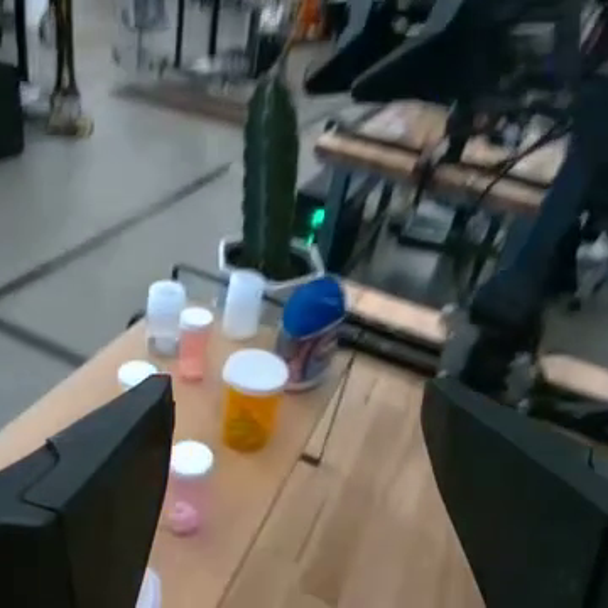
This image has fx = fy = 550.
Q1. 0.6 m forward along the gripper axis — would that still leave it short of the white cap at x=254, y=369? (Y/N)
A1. N.

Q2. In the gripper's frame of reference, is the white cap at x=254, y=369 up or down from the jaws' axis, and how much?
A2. Down: 0.121 m.

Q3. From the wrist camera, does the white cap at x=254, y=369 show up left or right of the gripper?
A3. Left.

